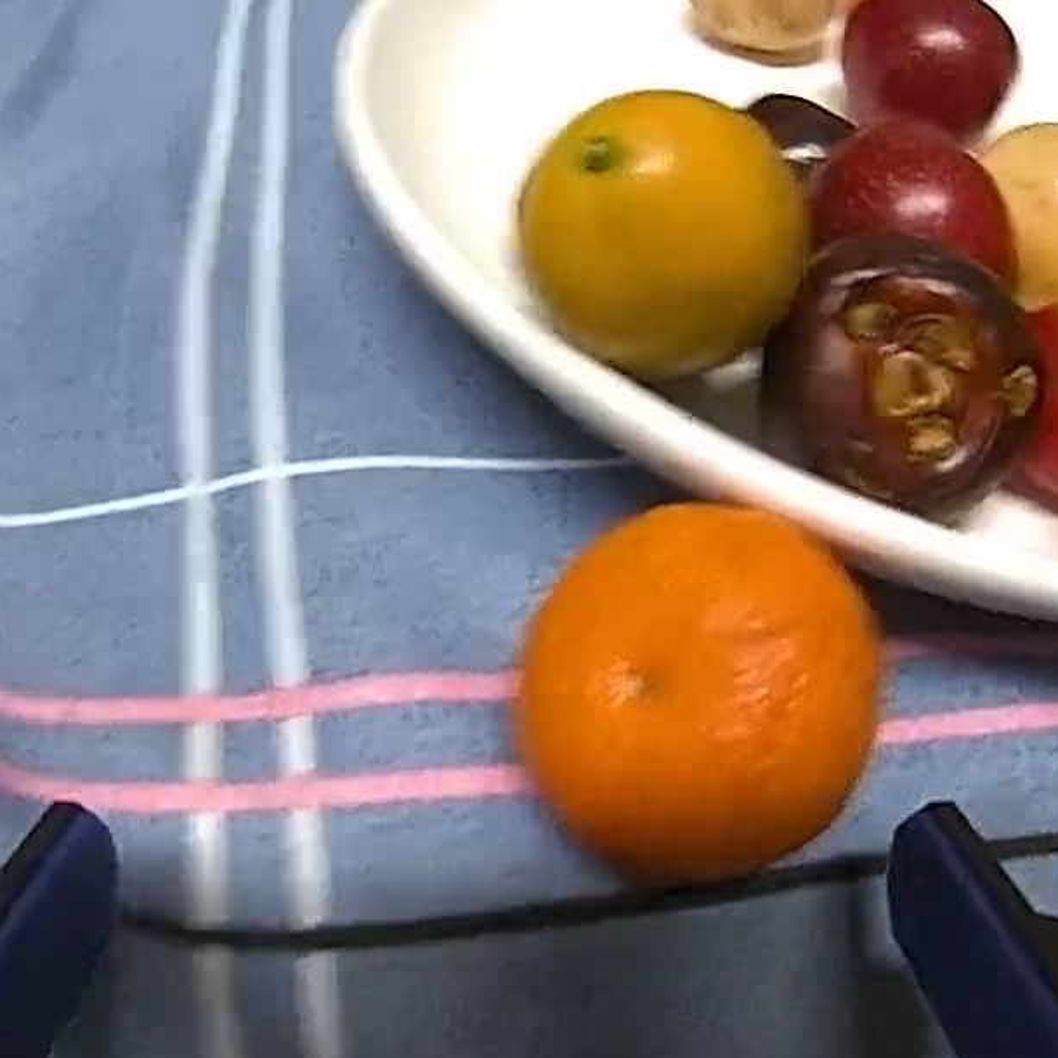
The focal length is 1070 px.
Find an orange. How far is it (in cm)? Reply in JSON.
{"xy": [705, 658], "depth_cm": 11.3}
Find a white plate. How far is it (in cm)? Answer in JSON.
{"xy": [542, 7], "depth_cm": 23.8}
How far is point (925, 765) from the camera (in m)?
0.14
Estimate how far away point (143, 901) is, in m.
0.13
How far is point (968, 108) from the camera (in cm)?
19.9
